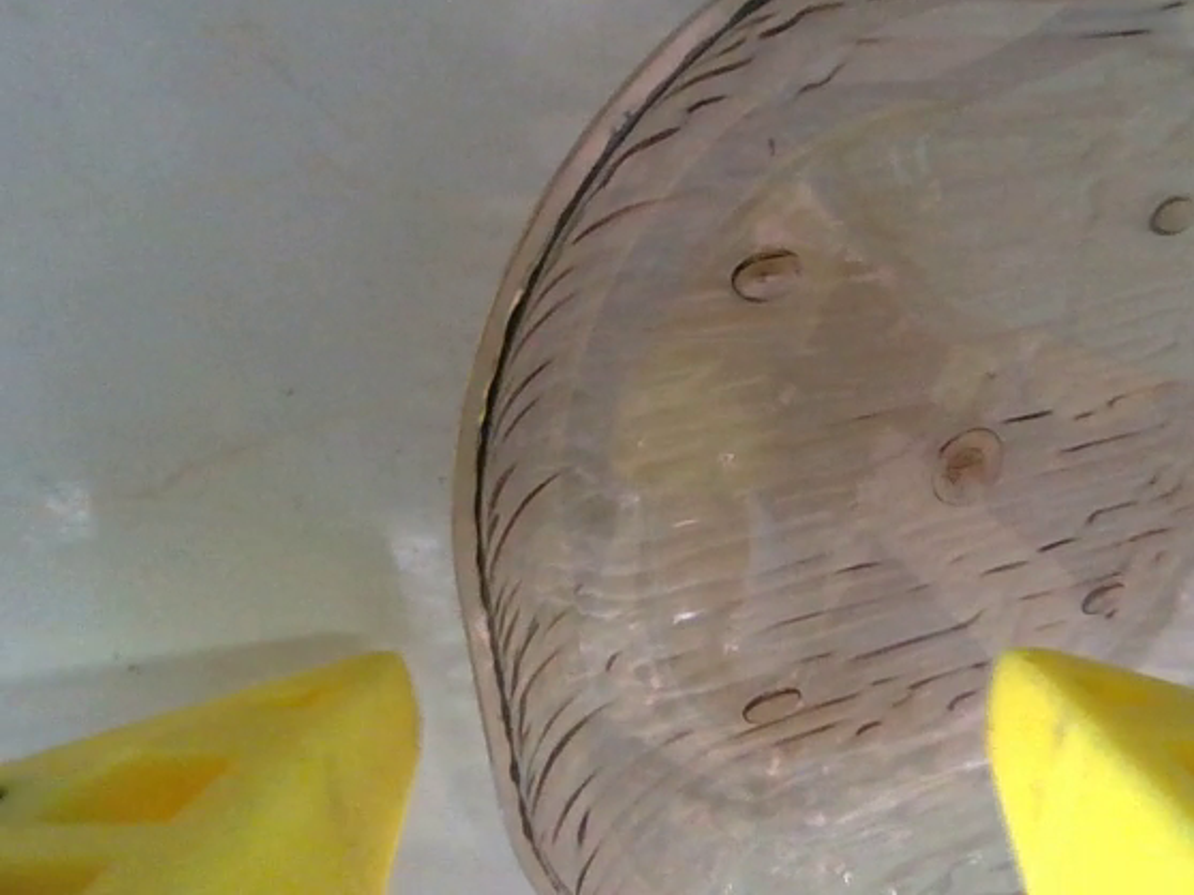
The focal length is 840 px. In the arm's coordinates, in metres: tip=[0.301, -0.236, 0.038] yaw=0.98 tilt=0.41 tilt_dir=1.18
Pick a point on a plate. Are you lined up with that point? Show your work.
Plate: pixel (921, 403)
Where the gripper would land: (643, 601)
Offset right in the picture ≈ 0.040 m
Offset up in the picture ≈ 0.022 m
Picture right, in the arm's axes = (cos(yaw), sin(yaw)) = (cos(0.98), sin(0.98)) = (0.557, 0.830)
Picture up, in the arm's axes = (-sin(yaw), cos(yaw)) = (-0.830, 0.557)
Move = offset right * picture right + offset up * picture up = 0.040 * (0.557, 0.830) + 0.022 * (-0.830, 0.557) = (0.004, 0.045) m
Target = tip + move = (0.301, -0.236) + (0.004, 0.045) = (0.305, -0.191) m
Distance to move = sqrt(0.004^2 + 0.045^2) = 0.045 m
Lined up (within 0.02 m)? 0.045 >= 0.02, so no
